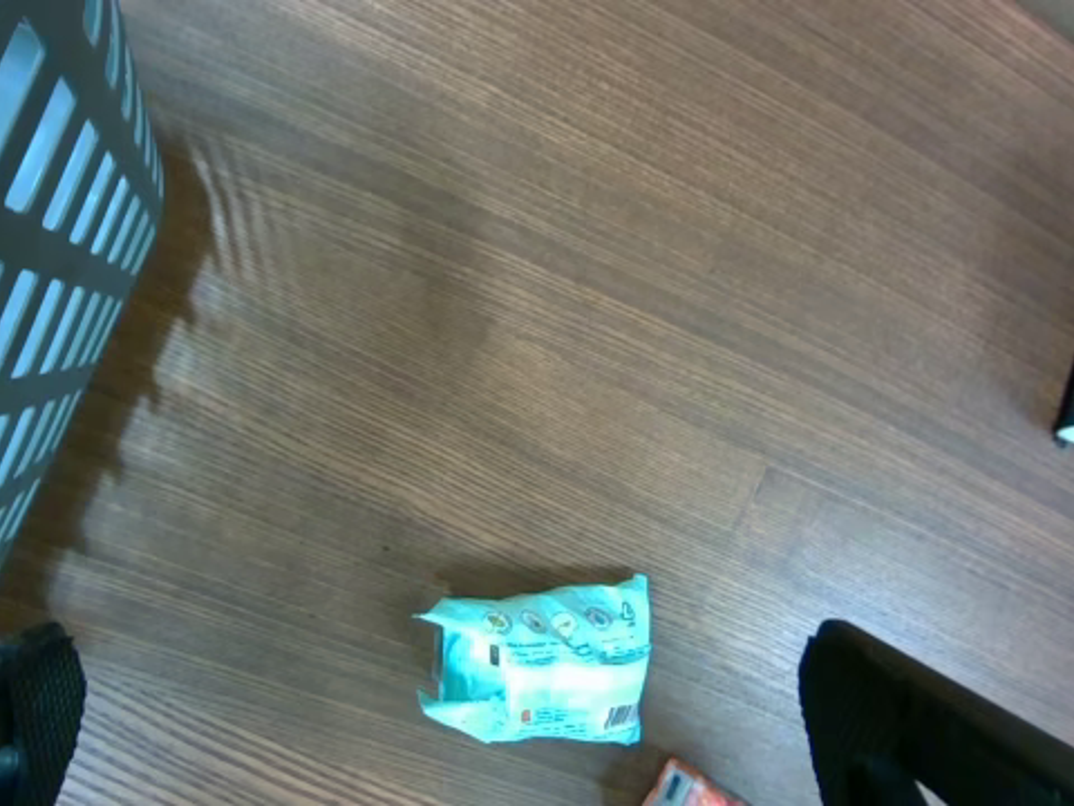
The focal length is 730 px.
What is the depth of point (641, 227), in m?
0.35
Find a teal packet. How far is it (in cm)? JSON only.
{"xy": [540, 663], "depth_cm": 31.5}
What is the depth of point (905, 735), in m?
0.07
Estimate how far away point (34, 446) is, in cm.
24.4
